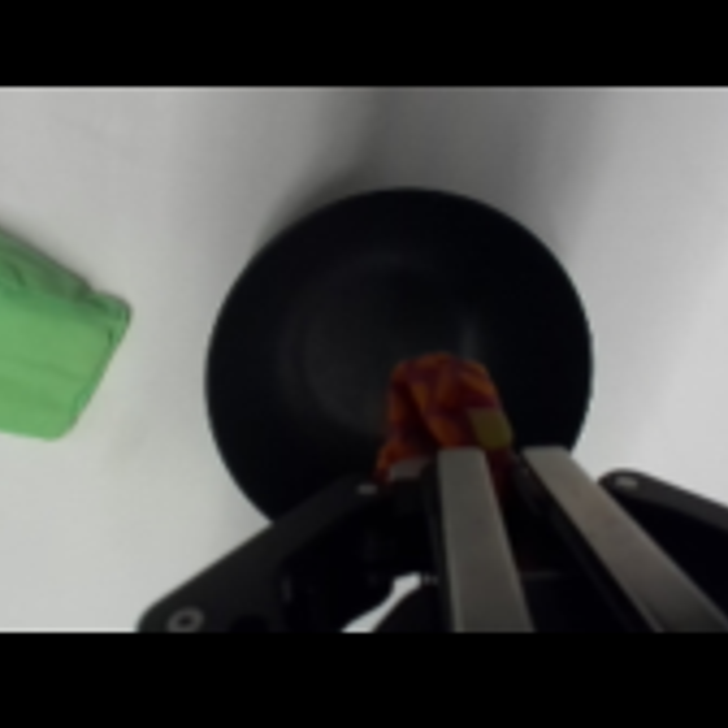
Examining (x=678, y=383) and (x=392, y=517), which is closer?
(x=392, y=517)

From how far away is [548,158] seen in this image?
0.274m

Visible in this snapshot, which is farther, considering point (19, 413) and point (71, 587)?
point (71, 587)

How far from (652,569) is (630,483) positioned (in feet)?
0.103

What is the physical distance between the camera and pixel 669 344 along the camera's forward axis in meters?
0.309

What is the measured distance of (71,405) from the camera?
26.7cm

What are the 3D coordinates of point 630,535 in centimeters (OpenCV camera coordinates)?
(4.4, 2.8, 8.7)

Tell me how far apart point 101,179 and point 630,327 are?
293 mm

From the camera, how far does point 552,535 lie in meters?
0.101

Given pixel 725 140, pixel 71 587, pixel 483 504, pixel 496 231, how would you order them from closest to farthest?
pixel 483 504
pixel 496 231
pixel 725 140
pixel 71 587

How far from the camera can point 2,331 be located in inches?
9.04

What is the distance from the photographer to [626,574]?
7.8cm

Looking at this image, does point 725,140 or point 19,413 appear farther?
point 725,140

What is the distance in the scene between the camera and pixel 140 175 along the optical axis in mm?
254

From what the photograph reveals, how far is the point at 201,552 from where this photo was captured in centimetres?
31.0

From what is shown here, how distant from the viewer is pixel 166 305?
0.889 feet

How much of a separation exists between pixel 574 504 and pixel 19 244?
0.268m

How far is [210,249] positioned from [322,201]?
0.204 feet

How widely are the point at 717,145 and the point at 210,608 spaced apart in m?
0.331

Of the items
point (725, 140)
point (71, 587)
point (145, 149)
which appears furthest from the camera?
point (71, 587)

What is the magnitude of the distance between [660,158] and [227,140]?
8.87 inches

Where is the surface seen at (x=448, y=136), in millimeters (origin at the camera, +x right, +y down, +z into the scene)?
(42, -115, 265)

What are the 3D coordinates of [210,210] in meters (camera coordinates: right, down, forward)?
(-0.077, -0.077, 0.261)
